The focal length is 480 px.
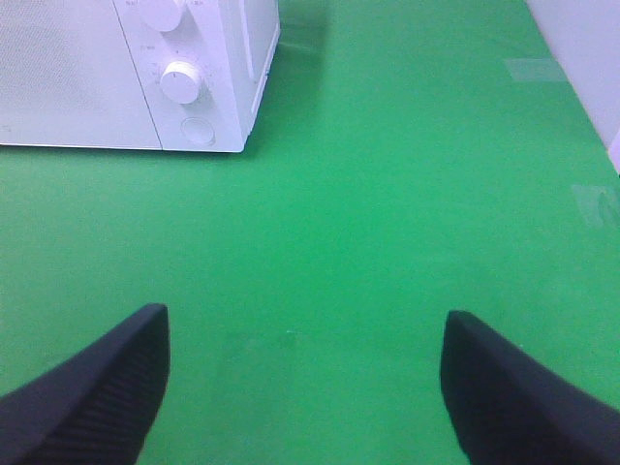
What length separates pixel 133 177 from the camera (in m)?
0.525

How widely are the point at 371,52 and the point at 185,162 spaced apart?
31.2 centimetres

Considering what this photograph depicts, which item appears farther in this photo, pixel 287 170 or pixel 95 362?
pixel 287 170

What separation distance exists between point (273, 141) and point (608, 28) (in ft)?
1.284

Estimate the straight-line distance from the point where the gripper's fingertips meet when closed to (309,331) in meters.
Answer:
0.280

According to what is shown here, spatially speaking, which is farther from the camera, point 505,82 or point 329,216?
point 505,82

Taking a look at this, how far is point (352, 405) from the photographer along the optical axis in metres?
0.354

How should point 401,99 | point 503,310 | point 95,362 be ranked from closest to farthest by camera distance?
1. point 95,362
2. point 503,310
3. point 401,99

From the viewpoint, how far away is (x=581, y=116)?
568 mm

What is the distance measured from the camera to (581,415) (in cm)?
7.9

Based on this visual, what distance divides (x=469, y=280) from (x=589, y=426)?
360 mm

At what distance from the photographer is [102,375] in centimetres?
8.4

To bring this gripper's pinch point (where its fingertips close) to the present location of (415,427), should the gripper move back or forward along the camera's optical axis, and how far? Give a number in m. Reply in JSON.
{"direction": "forward", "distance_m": 0.221}

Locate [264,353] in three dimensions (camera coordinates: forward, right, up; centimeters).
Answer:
(38.3, -3.6, -10.9)

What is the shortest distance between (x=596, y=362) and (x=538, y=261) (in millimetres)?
97

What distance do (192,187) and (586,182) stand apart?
0.405 meters

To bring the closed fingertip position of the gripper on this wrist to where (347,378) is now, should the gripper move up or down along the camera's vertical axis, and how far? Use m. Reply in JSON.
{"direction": "down", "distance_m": 0.092}

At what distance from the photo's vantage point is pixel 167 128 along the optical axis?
0.510 metres

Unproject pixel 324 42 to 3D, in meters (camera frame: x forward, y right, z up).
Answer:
(0.704, 0.020, 0.251)

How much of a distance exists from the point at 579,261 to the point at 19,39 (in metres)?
0.540

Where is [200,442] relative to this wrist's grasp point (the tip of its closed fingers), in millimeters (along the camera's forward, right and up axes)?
(222, -77, -128)

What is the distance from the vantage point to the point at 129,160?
0.543 metres

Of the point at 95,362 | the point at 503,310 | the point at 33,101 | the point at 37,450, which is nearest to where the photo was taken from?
the point at 37,450

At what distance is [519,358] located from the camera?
9.7cm

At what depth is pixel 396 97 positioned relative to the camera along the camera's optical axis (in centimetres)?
60.6

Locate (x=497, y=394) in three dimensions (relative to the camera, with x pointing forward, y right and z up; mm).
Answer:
(105, 40, -39)

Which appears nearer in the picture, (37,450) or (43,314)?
(37,450)
